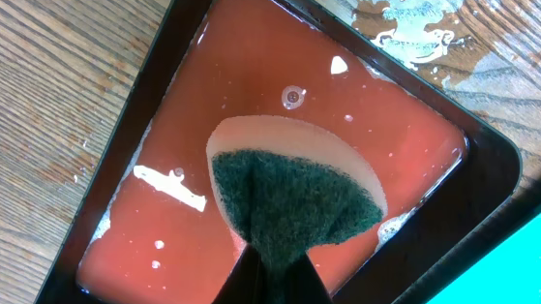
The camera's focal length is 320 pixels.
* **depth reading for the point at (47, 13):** 177 mm
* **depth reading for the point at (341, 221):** 89 mm
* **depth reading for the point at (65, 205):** 227 mm
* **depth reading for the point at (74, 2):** 174 mm
